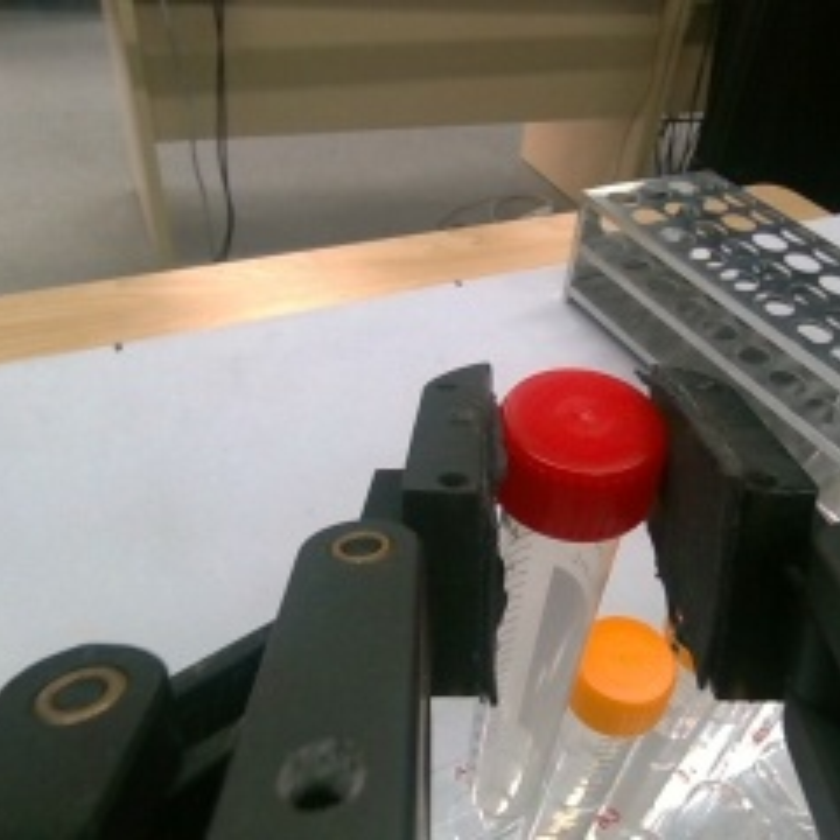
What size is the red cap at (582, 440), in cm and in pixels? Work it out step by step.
Actual size ≈ 2.3 cm
Edges: (582, 372), (582, 540)
Apparent size = 540 - 372 = 168 px
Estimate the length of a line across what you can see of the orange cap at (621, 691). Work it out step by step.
Actual size ≈ 2.2 cm
Edges: (609, 734), (641, 623)
Apparent size = sqrt((641 - 609)^2 + (734 - 623)^2) = 116 px
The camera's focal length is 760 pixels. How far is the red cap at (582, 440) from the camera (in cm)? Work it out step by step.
Distance from the camera = focal length * actual size / apparent size = 760 * 2.3 / 168 = 10.4 cm
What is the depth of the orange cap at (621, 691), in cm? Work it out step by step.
Distance from the camera = focal length * actual size / apparent size = 760 * 2.2 / 116 = 14.4 cm
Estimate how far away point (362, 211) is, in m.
2.12
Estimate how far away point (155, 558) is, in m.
0.30
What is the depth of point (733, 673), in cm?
8.3
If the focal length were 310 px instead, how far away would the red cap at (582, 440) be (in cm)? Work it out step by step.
Distance from the camera = focal length * actual size / apparent size = 310 * 2.3 / 168 = 4.2 cm
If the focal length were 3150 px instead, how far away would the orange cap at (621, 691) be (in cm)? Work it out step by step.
Distance from the camera = focal length * actual size / apparent size = 3150 * 2.2 / 116 = 59.7 cm
